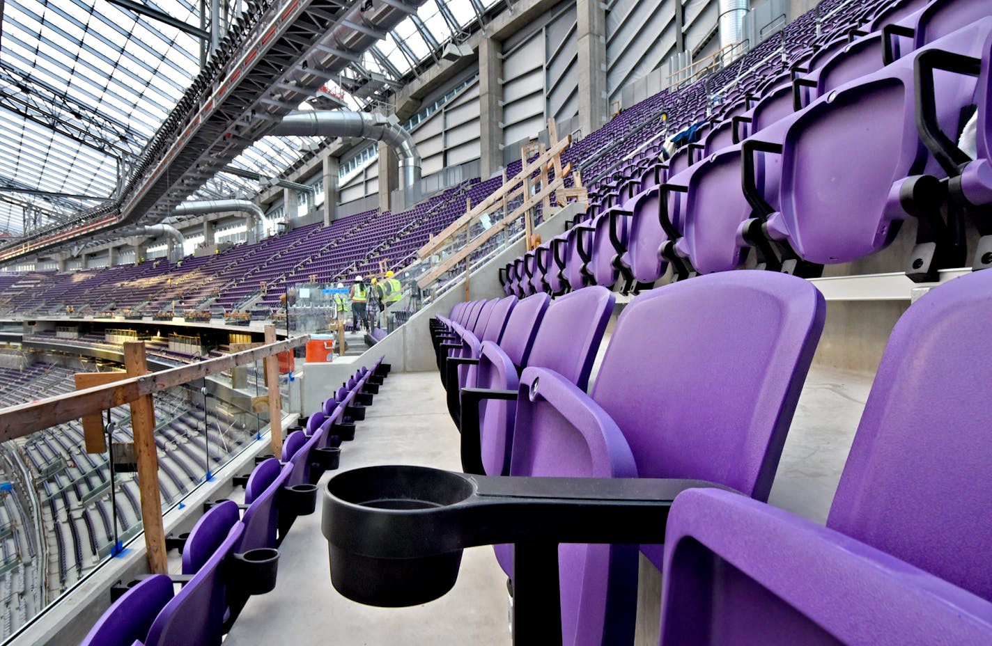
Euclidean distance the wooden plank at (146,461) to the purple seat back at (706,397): 2.30 m
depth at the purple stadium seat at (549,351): 1.68 m
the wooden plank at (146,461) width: 0.08 m
